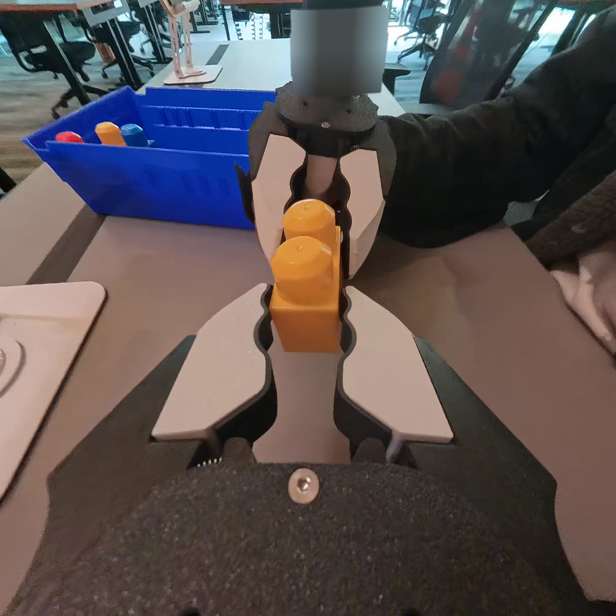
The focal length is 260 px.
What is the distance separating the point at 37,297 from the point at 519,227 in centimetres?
59.0

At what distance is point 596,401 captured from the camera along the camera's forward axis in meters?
0.213

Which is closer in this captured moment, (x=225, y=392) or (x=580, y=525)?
(x=225, y=392)

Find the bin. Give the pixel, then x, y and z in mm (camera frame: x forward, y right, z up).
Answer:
[150,176], at (306, -187, 155)

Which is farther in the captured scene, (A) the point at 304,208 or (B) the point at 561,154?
(B) the point at 561,154

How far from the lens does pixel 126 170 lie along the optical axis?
30.4cm

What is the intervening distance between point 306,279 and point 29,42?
3.760 m

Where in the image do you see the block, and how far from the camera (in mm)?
(305, 300), 111 mm

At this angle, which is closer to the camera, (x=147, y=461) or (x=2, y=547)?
(x=147, y=461)

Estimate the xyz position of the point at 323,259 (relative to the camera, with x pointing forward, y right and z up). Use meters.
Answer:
(0.104, 0.006, 0.020)

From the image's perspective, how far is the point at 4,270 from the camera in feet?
1.044

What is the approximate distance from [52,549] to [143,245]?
365 mm

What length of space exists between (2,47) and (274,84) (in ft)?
21.291

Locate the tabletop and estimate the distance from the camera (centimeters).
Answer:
(150, 260), 32.4 centimeters

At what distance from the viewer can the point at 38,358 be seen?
241 mm

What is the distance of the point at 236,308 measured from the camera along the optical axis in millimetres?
106

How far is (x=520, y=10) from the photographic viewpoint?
2.340 feet

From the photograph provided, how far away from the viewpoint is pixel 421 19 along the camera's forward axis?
3044mm

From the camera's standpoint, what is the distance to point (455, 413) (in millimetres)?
68

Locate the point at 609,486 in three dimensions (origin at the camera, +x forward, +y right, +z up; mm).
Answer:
(178, 208, -123)
